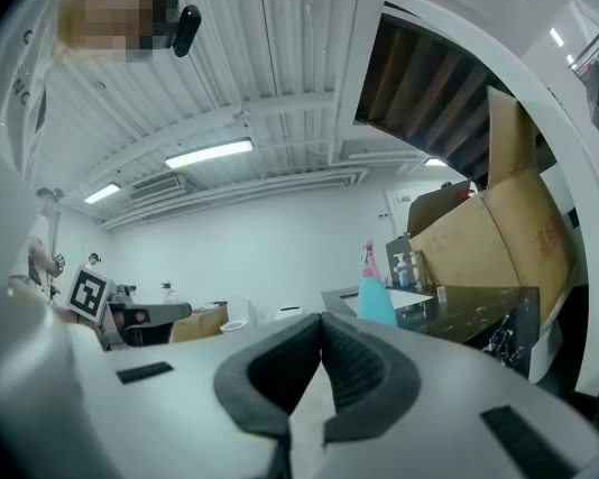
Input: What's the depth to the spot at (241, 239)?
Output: 2.92 meters
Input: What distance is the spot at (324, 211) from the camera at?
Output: 2.90 meters
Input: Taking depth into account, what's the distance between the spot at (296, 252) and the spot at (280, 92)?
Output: 2.25 meters
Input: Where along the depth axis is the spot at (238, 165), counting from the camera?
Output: 2.63 meters
